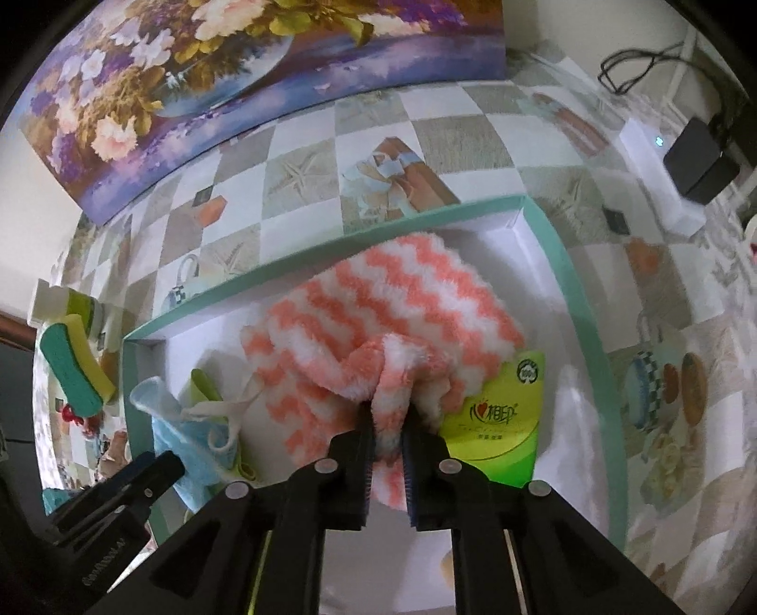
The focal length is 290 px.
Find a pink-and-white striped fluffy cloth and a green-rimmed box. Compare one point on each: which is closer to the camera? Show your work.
Pink-and-white striped fluffy cloth: pixel (400, 323), depth ≈ 12.8 cm
Green-rimmed box: pixel (506, 235), depth ≈ 15.2 cm
Depths: 12.8 < 15.2
Answer: pink-and-white striped fluffy cloth
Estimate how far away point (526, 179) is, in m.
0.16
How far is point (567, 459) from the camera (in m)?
0.12
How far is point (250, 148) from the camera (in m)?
0.22
